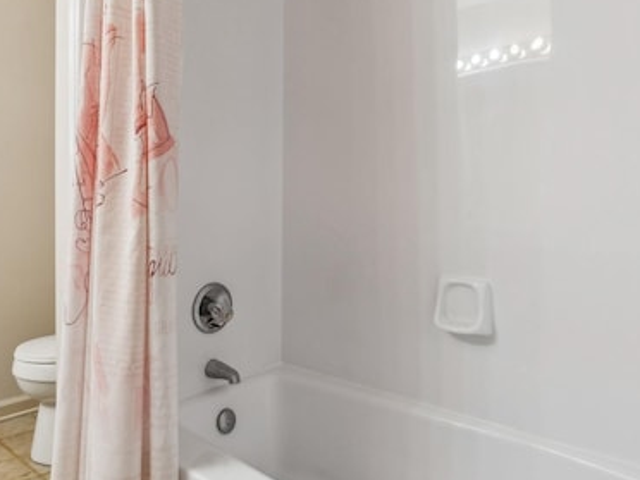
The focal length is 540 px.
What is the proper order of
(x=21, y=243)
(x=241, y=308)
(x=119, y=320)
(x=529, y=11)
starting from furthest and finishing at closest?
1. (x=21, y=243)
2. (x=241, y=308)
3. (x=529, y=11)
4. (x=119, y=320)

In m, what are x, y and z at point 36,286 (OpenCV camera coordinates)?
(-1.36, 0.22, 2.52)

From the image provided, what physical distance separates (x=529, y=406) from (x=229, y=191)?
111 centimetres

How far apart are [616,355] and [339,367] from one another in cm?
85

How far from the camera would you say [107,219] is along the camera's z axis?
4.12ft

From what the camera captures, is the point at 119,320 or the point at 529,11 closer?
the point at 119,320

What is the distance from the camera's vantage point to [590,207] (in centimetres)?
142

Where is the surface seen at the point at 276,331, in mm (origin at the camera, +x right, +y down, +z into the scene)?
(-170, 339, 2054)

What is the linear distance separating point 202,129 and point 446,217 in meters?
0.82

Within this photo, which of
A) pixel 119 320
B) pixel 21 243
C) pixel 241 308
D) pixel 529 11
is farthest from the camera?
pixel 21 243

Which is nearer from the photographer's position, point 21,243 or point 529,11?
point 529,11

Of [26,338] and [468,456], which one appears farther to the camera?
[26,338]

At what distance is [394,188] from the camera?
1746 mm

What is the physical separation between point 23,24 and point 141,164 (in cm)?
172

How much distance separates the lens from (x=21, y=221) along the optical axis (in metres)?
2.44

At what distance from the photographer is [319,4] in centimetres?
187

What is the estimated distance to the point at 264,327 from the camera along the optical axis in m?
2.01

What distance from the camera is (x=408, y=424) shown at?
5.55 feet

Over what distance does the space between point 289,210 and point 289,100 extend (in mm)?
409

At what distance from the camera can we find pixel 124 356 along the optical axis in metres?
1.22

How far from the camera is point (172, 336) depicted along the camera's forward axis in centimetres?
127

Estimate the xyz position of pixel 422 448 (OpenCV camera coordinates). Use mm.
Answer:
(294, 606, 1662)

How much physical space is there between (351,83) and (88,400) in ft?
4.10
